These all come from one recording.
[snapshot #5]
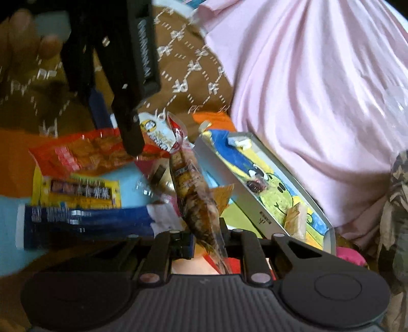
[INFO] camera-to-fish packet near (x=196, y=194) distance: 12.4 centimeters
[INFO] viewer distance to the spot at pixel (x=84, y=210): 14.9 centimeters
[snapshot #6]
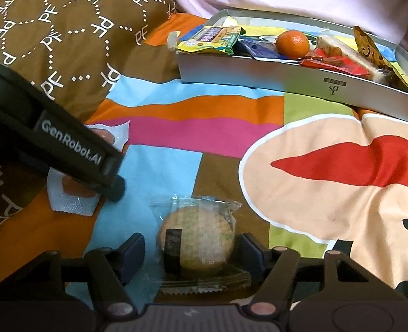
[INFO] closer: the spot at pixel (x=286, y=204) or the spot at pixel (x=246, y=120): the spot at pixel (x=286, y=204)
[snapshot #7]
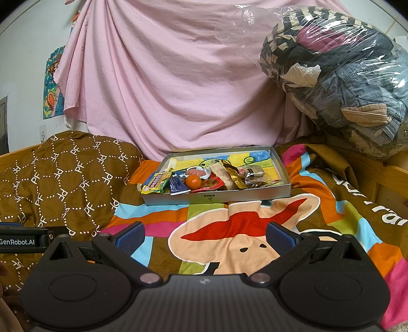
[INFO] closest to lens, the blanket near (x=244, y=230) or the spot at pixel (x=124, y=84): the blanket near (x=244, y=230)
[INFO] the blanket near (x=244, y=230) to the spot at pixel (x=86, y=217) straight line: 35.6 centimeters
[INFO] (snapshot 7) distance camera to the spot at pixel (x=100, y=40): 51.3 centimeters
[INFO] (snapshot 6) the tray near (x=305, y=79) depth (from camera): 21.7 centimeters
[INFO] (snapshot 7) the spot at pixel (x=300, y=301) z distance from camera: 4.1 centimeters
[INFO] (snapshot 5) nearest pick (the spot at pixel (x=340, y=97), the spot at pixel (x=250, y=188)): the spot at pixel (x=250, y=188)
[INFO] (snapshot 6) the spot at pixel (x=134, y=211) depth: 16.9 centimeters
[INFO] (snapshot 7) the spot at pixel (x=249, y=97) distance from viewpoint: 60.0 centimeters
